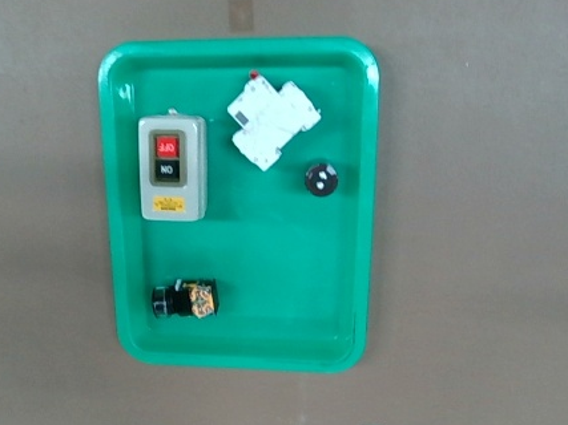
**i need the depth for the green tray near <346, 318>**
Roughly 544mm from the viewpoint.

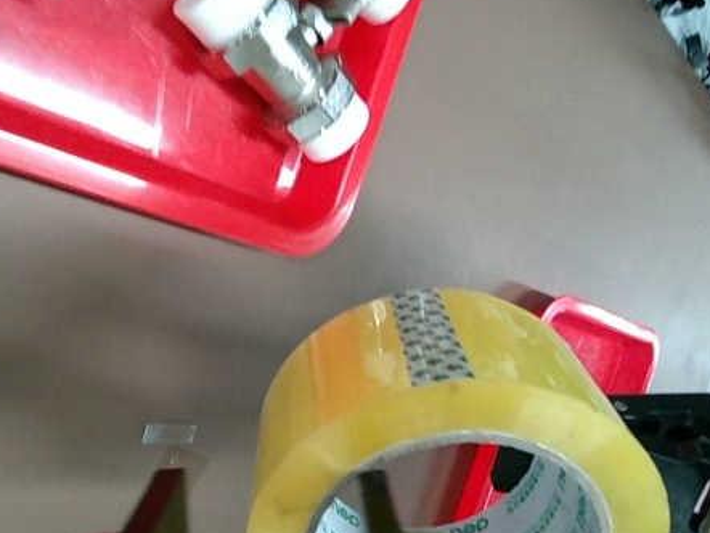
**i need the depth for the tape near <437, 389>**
Roughly 151mm from the viewpoint.

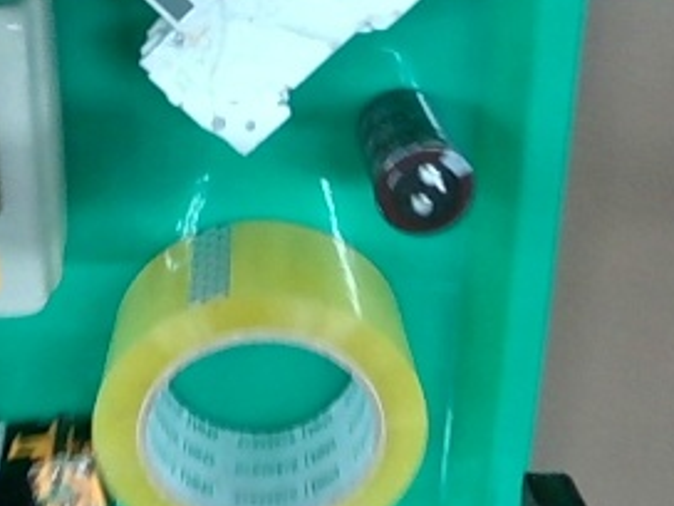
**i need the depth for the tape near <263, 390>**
Roughly 380mm from the viewpoint.

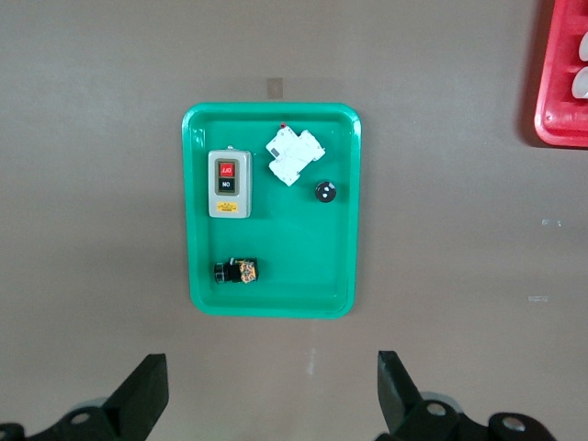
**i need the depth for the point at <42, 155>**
Roughly 571mm from the viewpoint.

